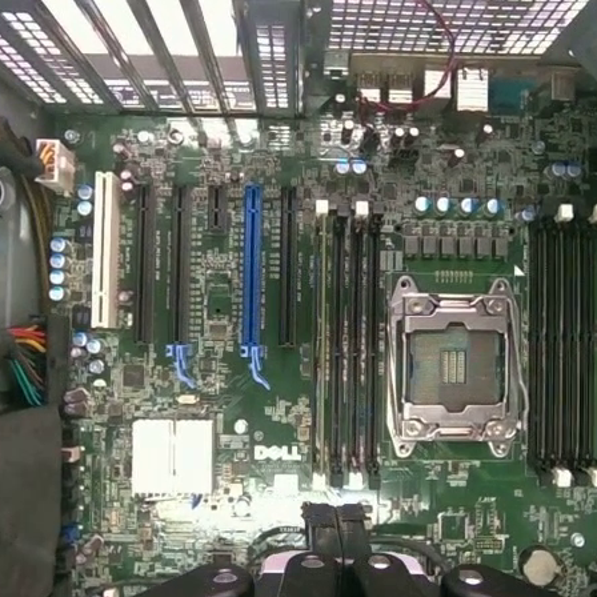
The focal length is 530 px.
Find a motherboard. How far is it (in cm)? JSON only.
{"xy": [329, 307], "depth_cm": 30.7}
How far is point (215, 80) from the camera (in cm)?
26.9
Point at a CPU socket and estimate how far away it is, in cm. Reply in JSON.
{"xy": [457, 389], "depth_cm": 30.5}
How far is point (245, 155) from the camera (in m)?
0.309
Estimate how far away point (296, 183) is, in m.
0.309
